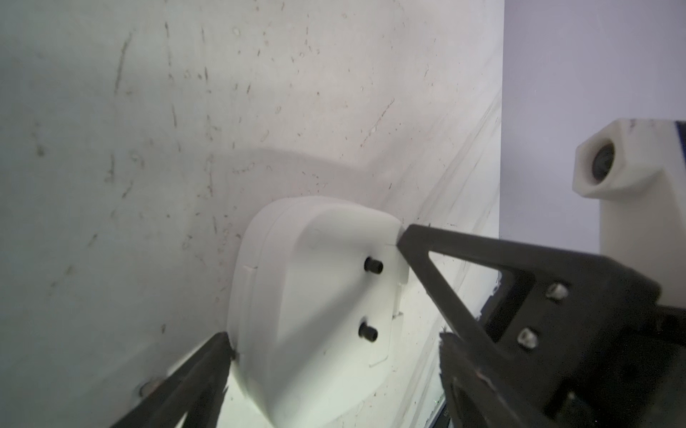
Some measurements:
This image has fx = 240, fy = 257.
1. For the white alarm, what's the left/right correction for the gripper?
Left by 0.9 cm.
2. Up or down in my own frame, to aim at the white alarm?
Up.
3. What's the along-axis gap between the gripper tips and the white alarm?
1.0 cm.
